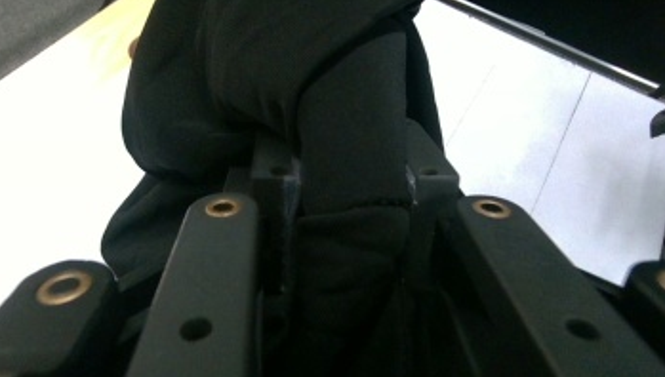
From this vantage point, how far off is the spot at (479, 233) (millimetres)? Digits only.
76
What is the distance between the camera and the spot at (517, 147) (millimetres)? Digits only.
407
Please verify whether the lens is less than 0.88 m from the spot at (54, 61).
Yes.
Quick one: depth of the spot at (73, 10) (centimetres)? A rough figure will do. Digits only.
129
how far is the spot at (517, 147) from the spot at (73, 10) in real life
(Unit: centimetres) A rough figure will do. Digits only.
147
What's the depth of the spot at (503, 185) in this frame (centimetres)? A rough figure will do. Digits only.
38
